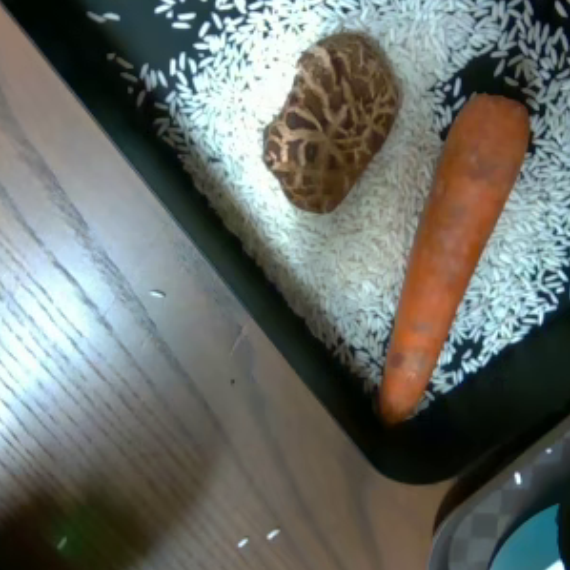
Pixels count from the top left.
Question: To hold on to the carrot with a single half-width crop, which side should I cut away, left or right?
Answer: left

Question: If the camera rolled a half turn around its lens axis, which side of the image would the carrot be on, left or right?
Answer: left

